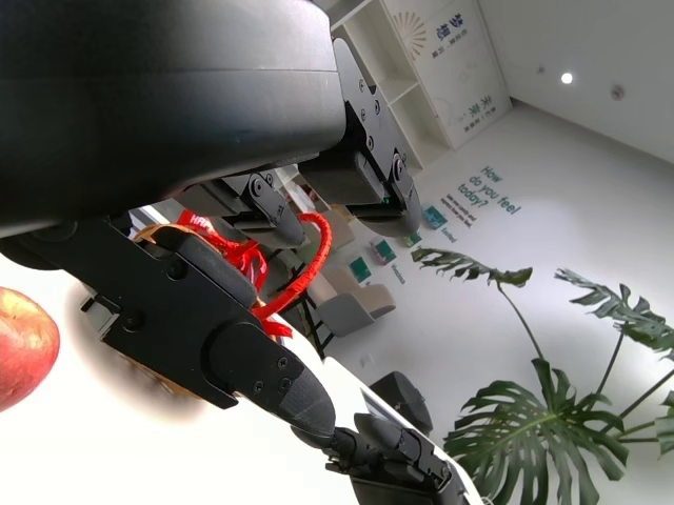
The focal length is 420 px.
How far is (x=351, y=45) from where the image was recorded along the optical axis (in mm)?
3566

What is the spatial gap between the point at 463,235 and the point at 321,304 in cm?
134.3

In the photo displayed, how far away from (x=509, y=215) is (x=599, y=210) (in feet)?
2.06

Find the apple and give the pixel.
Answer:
(21,345)

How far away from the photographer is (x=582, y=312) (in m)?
2.62

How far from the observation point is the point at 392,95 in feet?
12.31

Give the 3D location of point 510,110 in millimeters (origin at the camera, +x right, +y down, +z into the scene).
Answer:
(1618, -1373, 4009)

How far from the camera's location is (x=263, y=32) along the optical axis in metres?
0.07

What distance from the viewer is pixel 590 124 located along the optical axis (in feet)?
10.72

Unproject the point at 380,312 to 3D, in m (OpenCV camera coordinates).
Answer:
(0.281, 0.448, 3.102)

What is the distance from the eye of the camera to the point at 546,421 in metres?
1.47

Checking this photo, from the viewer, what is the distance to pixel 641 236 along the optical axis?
105.79 inches

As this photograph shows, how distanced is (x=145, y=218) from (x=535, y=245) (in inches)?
117.99

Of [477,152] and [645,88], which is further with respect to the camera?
[477,152]

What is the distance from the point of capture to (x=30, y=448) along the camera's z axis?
0.26 m

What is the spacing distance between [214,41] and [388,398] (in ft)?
8.57

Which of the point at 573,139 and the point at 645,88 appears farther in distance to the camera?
the point at 573,139

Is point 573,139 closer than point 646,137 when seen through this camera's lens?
No
